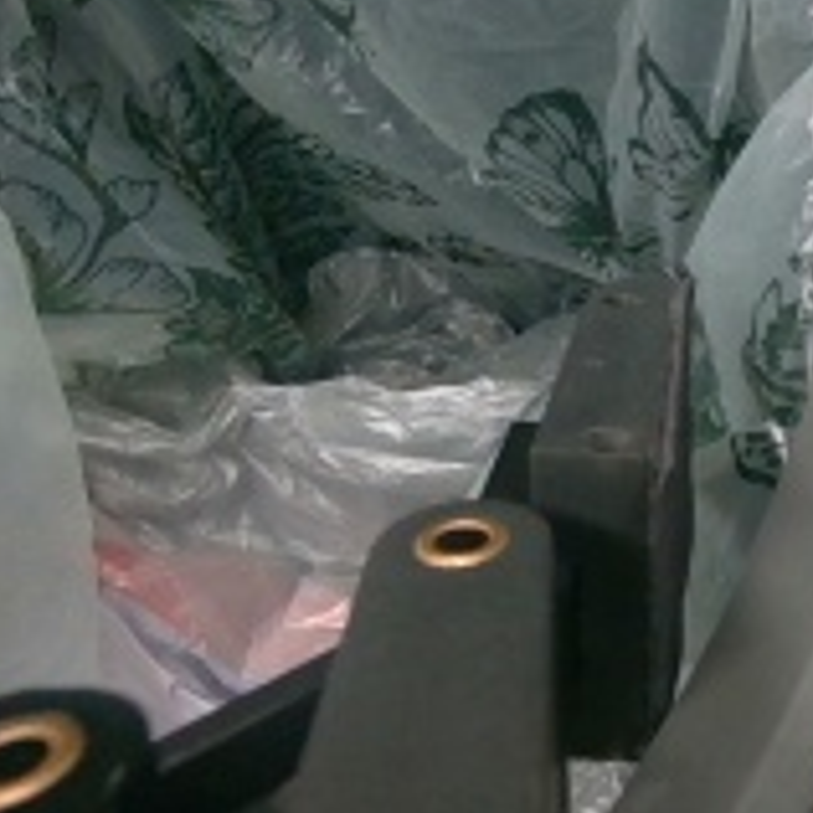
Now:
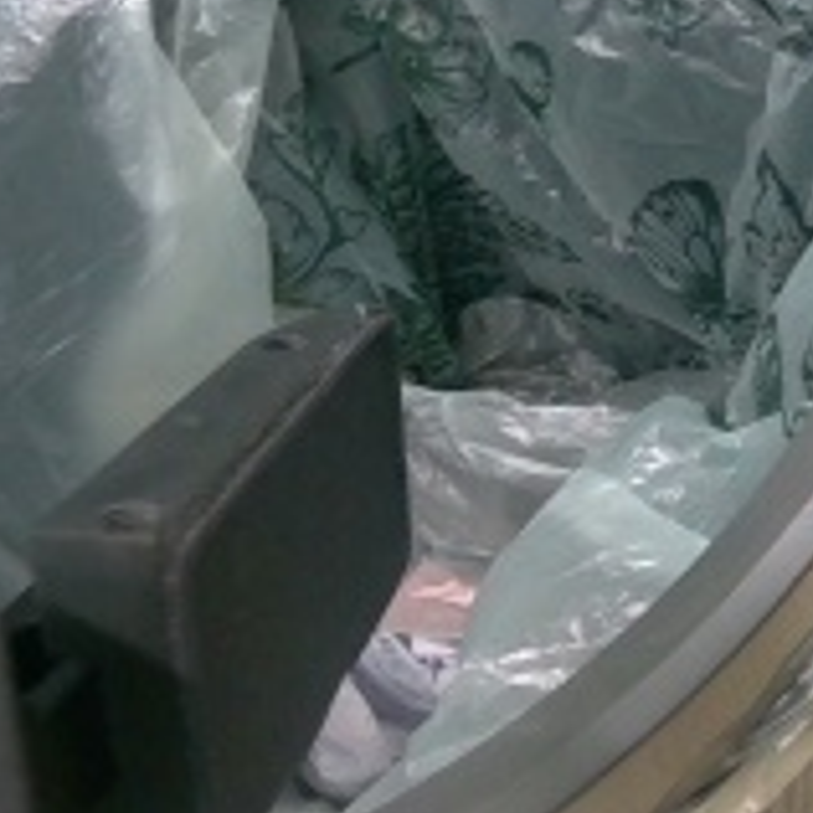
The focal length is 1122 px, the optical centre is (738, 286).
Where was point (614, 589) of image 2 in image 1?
hidden
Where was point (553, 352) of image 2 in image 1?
[423, 307]
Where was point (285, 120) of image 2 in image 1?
[15, 78]
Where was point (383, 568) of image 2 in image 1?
on the gripper
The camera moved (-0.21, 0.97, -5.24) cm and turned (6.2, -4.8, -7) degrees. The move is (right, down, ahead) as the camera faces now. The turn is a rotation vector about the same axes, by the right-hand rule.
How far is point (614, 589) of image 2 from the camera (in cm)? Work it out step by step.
In image 1: hidden, so can't triangulate
Depth ≈ 14.0 cm
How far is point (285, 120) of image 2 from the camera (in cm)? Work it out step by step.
In image 1: (15, 78)
Lens distortion: small
Corrected for the turn = (15, 78) rotated by (-6.2, 4.8, 7) degrees = (173, 133)
Disparity in x = 173 − 285 = -112 px
Pixels from centre = 173 − 738 = -565 px
Depth = (focal length × move right − pixels from centre × move ahead) / disparity = (1122 × (-0.21) − (-565) × (-5.24)) / (-112) = (-235.62 − 2960.6) / (-112) = -3196.22 / (-112) = 28.5 cm
